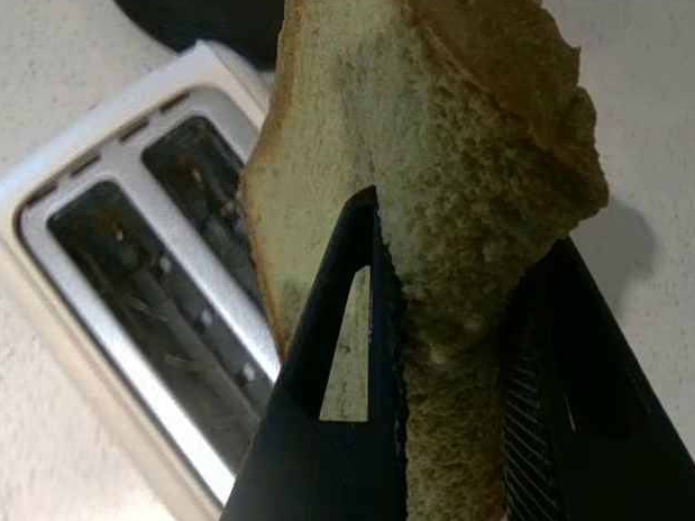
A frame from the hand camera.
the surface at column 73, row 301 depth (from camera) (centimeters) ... 25.4
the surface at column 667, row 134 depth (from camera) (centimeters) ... 44.9
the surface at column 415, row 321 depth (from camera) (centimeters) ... 10.4
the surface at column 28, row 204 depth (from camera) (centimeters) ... 25.9
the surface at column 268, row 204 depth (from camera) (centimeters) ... 15.7
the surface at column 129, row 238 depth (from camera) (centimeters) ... 26.0
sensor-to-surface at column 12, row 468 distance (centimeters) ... 39.3
